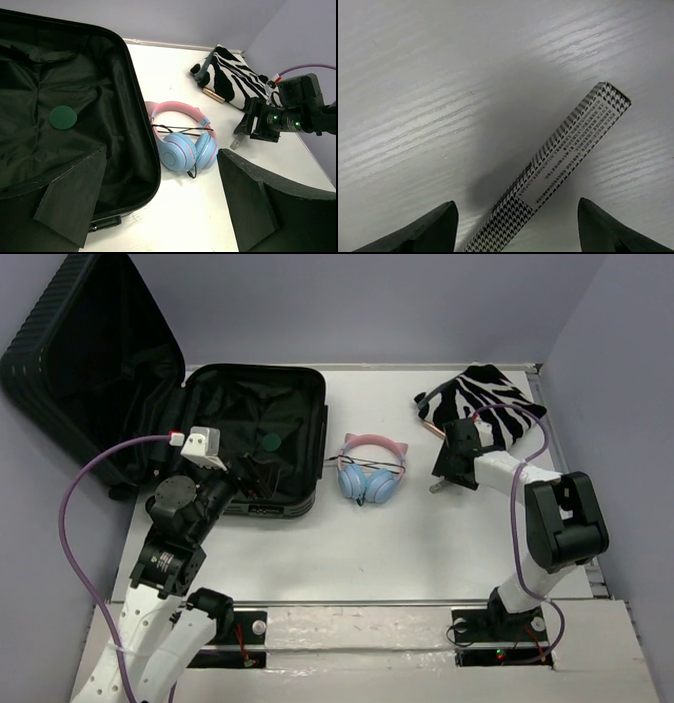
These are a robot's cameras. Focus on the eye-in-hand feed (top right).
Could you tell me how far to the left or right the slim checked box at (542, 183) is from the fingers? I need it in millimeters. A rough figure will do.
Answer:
right by 12
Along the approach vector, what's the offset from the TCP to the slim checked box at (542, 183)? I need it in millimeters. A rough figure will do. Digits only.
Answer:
9
